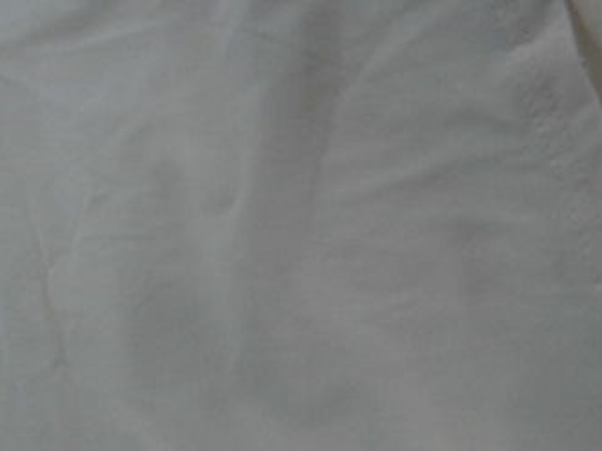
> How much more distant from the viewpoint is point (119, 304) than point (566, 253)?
about 61 mm
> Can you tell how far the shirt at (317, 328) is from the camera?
about 280 mm
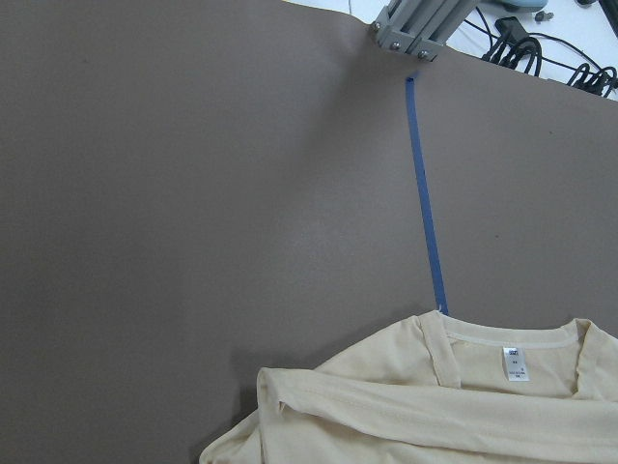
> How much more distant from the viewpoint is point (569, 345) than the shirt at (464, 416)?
about 64 mm
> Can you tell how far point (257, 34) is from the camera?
about 390 mm
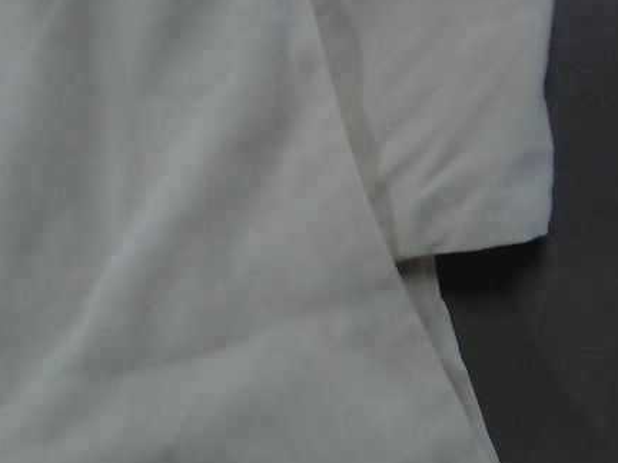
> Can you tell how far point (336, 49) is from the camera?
about 162 mm
